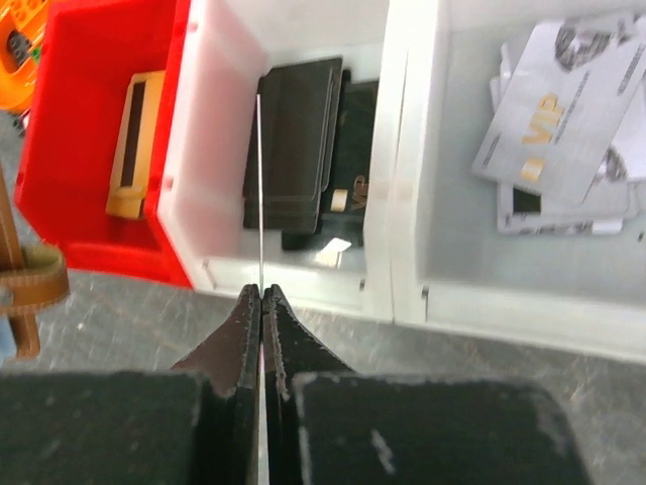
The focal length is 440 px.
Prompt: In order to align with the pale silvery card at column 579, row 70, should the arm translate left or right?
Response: Going by the photo, right.

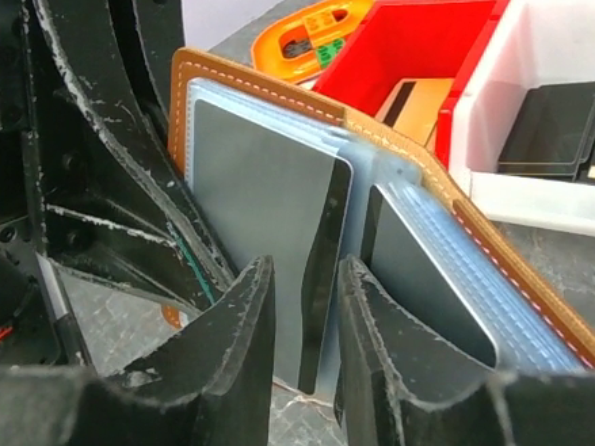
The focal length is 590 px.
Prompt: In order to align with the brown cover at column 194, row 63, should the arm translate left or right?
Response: Going by the photo, left.

